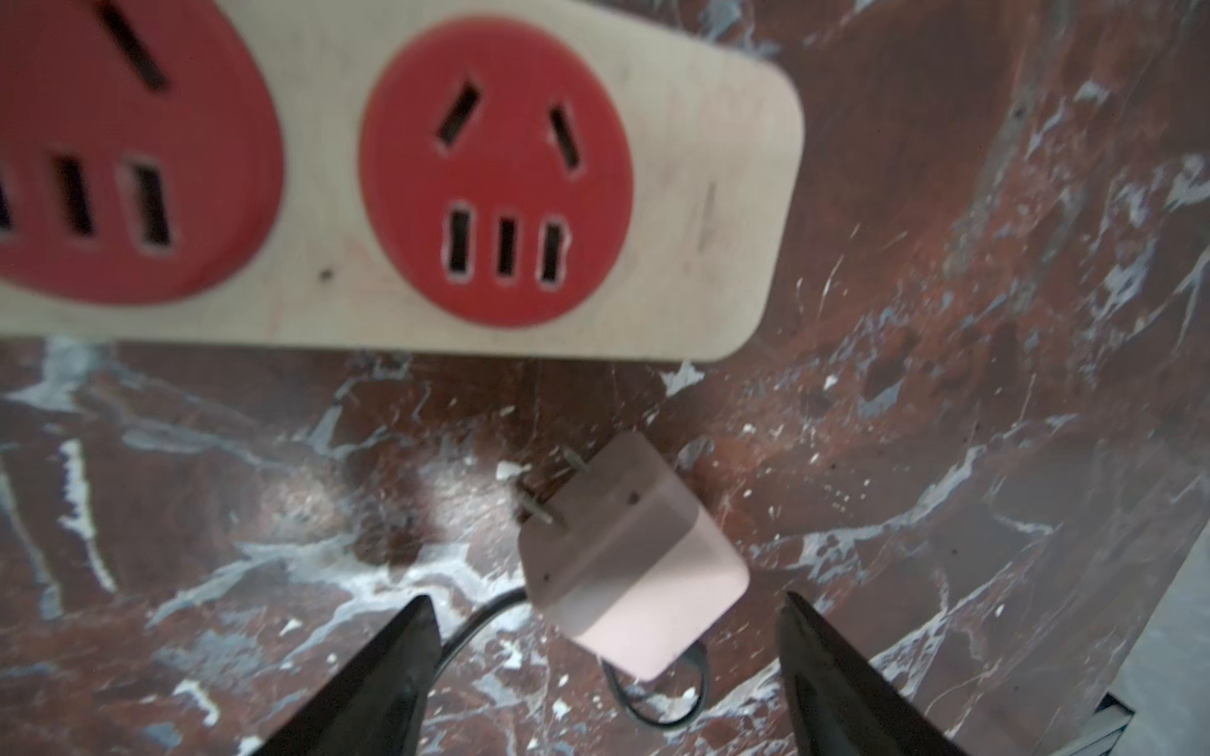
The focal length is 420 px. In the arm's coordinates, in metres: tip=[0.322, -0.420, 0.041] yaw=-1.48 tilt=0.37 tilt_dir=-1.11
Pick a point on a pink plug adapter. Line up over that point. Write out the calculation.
Pink plug adapter: pixel (628, 563)
Spot straight below the gripper: (601, 614)
Offset right in the picture: about 0.007 m
Offset up in the picture: about 0.011 m
Picture right, in the arm's axes = (cos(yaw), sin(yaw)) = (cos(-1.48), sin(-1.48)) = (0.091, -0.996)
Picture up, in the arm's axes = (-sin(yaw), cos(yaw)) = (0.996, 0.091)
Move = offset right * picture right + offset up * picture up = 0.007 * (0.091, -0.996) + 0.011 * (0.996, 0.091) = (0.012, -0.006) m
Target = tip + move = (0.322, -0.420) + (0.012, -0.006) = (0.334, -0.426) m
Length of the move = sqrt(0.012^2 + (-0.006)^2) = 0.013 m
Lined up before moving (within 0.02 m)? 0.013 < 0.02, so yes
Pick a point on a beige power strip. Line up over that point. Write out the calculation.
Beige power strip: pixel (706, 196)
Spot straight below the gripper: (601, 614)
Offset right in the picture: about 0.017 m
Offset up in the picture: about 0.083 m
Picture right, in the arm's axes = (cos(yaw), sin(yaw)) = (cos(-1.48), sin(-1.48)) = (0.091, -0.996)
Picture up, in the arm's axes = (-sin(yaw), cos(yaw)) = (0.996, 0.091)
Move = offset right * picture right + offset up * picture up = 0.017 * (0.091, -0.996) + 0.083 * (0.996, 0.091) = (0.084, -0.009) m
Target = tip + move = (0.322, -0.420) + (0.084, -0.009) = (0.406, -0.429) m
Length of the move = sqrt(0.084^2 + (-0.009)^2) = 0.084 m
Lined up before moving (within 0.02 m)? 0.084 >= 0.02, so no
